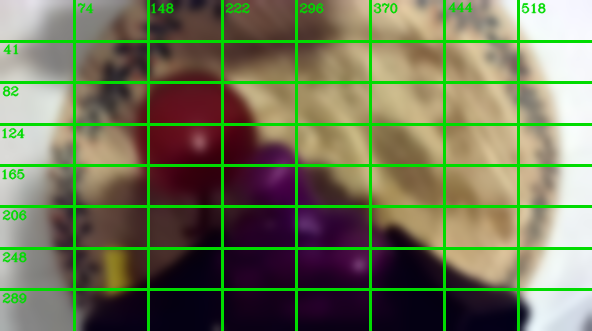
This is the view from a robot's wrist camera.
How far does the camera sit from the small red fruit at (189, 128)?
approx. 5.2 inches
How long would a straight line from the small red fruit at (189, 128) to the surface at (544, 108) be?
approx. 8.3 inches
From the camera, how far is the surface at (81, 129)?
approx. 5.5 inches
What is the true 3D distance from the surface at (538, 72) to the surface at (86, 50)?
approx. 10.2 inches
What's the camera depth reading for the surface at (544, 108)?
approx. 6.9 inches
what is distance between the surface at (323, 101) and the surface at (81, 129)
approx. 4.7 inches
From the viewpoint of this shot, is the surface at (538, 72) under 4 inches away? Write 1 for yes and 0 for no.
0
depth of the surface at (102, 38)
approx. 5.1 inches
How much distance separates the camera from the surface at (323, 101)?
approx. 6.4 inches
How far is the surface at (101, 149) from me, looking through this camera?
approx. 5.7 inches
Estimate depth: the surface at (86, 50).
approx. 5.4 inches
